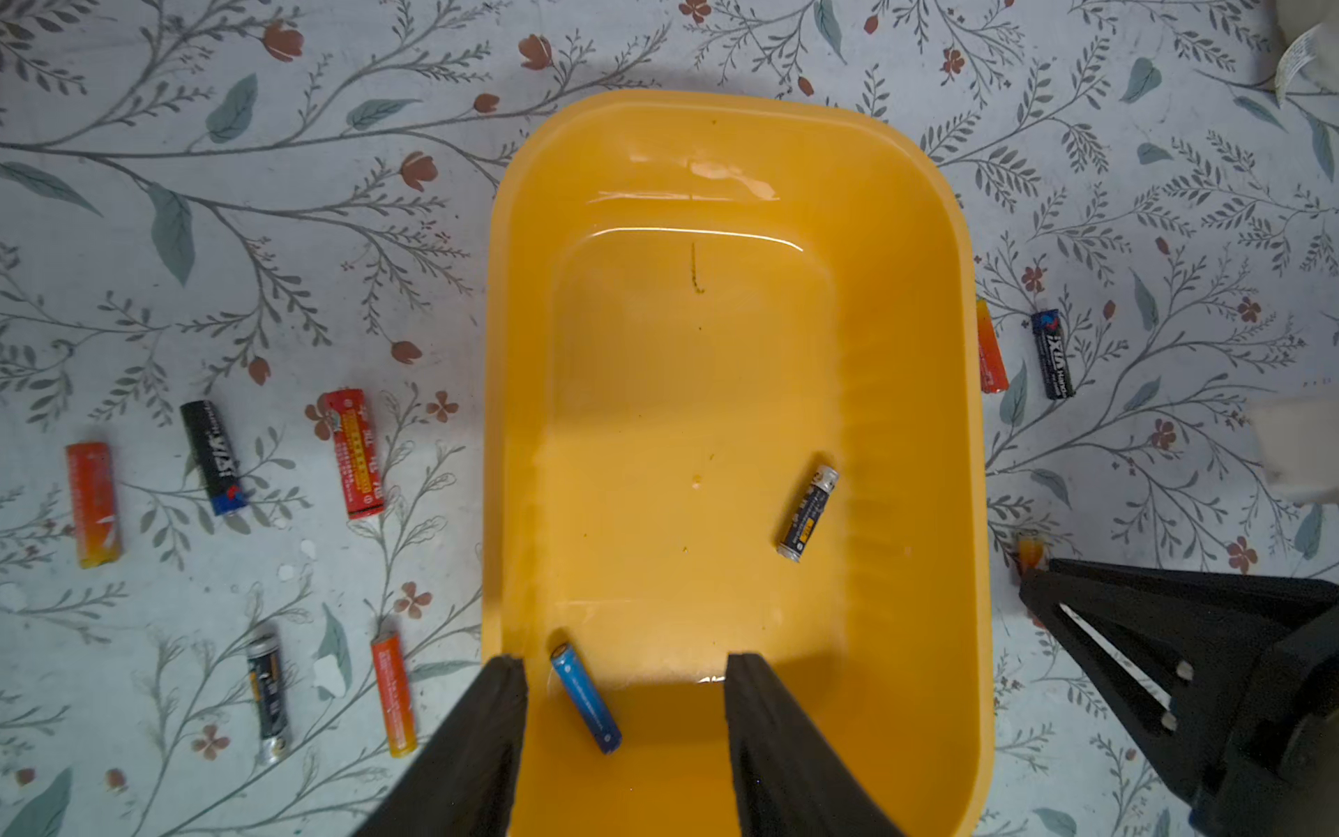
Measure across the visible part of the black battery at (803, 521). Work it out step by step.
Physical size ≈ 4.2 cm
Opposite edges: (786, 557), (831, 467)
Apparent size = √((831 − 786)² + (557 − 467)²) = 101 px
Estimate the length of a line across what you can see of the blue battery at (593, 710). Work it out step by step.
Physical size ≈ 4.7 cm
Opposite edges: (557, 647), (616, 749)
Apparent size = √((616 − 557)² + (749 − 647)²) = 118 px
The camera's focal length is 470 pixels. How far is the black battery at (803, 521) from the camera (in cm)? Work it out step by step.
Depth = focal length × physical size ÷ apparent size = 470 × 4.2 ÷ 101 = 19.5 cm
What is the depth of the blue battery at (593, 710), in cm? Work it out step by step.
Depth = focal length × physical size ÷ apparent size = 470 × 4.7 ÷ 118 = 18.7 cm
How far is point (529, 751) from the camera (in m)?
0.07
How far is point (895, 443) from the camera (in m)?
0.19
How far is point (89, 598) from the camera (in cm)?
18.0
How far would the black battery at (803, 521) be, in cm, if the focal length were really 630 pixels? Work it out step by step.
Depth = focal length × physical size ÷ apparent size = 630 × 4.2 ÷ 101 = 26.2 cm
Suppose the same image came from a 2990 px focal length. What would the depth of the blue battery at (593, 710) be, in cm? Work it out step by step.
Depth = focal length × physical size ÷ apparent size = 2990 × 4.7 ÷ 118 = 119.1 cm
